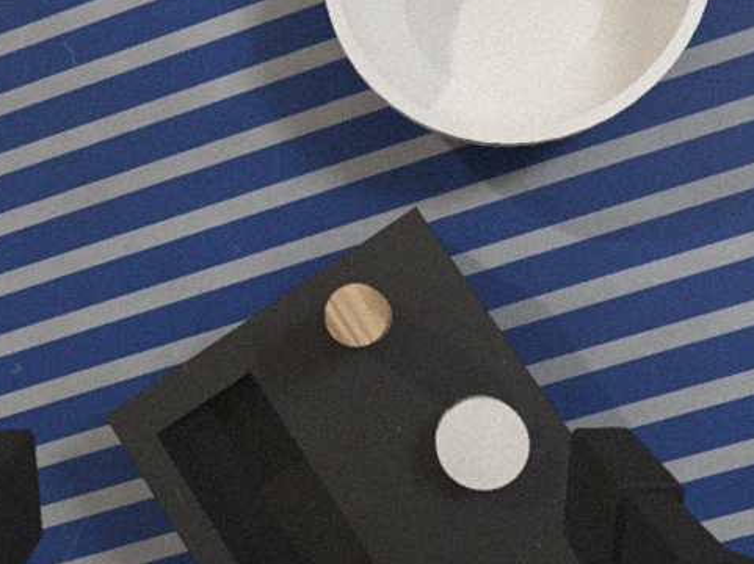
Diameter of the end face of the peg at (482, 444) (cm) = 2.2 centimeters
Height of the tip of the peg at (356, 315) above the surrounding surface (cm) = 2.6 centimeters
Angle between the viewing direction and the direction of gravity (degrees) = 4°
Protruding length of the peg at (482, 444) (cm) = 0.8 centimeters
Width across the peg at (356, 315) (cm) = 1.4 centimeters
